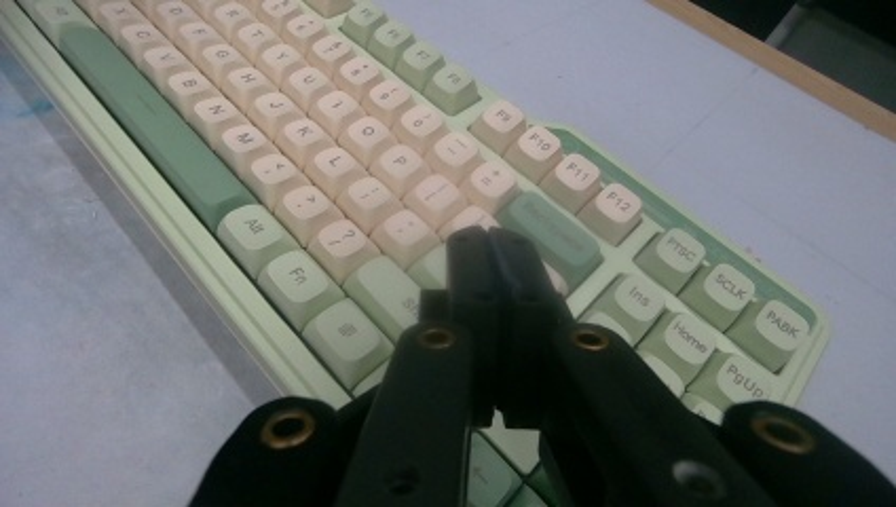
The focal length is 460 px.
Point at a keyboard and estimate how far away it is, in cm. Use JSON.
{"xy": [296, 136], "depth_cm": 16.8}
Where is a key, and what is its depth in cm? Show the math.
Position in the image: (343, 336)
Edge pixels: (324, 313), (373, 371)
Apparent size = sqrt((373 - 324)^2 + (371 - 313)^2) = 76 px
Real size ≈ 2.2 cm
Depth = focal length * real size / apparent size = 460 * 2.2 / 76 = 13.3 cm
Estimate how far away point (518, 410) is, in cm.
8.1
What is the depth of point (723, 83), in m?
0.31
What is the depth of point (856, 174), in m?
0.27
